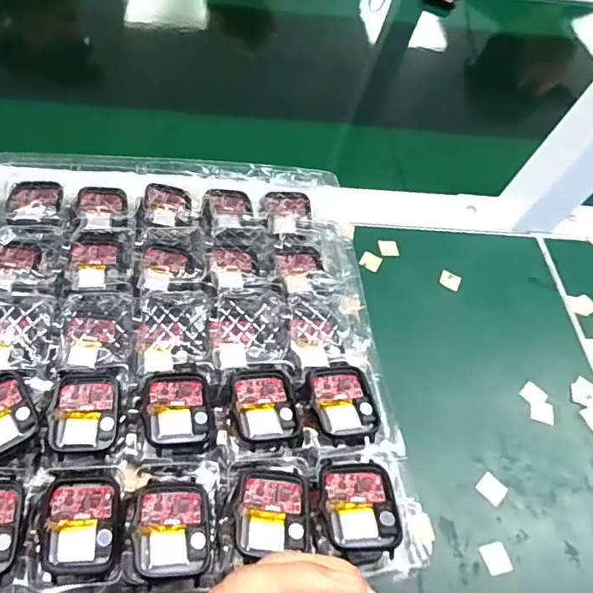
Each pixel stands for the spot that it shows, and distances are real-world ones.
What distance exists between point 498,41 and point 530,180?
0.995 m

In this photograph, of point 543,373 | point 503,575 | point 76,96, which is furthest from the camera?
point 76,96

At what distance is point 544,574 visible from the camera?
0.349 m

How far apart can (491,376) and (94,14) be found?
109.3 centimetres

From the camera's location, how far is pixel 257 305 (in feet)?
1.115

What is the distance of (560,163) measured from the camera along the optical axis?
0.435 metres

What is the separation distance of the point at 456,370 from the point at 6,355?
1.049ft

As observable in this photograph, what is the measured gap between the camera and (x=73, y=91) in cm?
102.6

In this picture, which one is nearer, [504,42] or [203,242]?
[203,242]

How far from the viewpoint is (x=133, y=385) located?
290 millimetres

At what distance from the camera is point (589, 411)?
1.362 ft

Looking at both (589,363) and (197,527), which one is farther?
(589,363)

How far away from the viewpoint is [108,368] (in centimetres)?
29.4

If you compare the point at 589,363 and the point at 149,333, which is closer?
the point at 149,333

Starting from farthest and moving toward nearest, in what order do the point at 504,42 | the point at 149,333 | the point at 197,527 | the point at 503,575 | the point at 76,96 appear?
the point at 504,42, the point at 76,96, the point at 503,575, the point at 149,333, the point at 197,527

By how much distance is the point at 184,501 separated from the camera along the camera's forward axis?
266mm

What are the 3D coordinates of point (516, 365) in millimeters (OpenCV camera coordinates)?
(162, 50, 422)

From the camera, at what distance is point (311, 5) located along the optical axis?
36.71 inches

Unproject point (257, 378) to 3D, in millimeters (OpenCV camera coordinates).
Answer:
(-26, 48, 308)

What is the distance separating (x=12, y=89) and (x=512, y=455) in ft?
3.632

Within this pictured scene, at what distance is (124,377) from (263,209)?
6.80 inches

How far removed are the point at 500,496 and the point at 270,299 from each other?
0.648ft

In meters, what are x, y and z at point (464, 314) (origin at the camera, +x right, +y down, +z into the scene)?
(0.130, 0.012, 0.436)
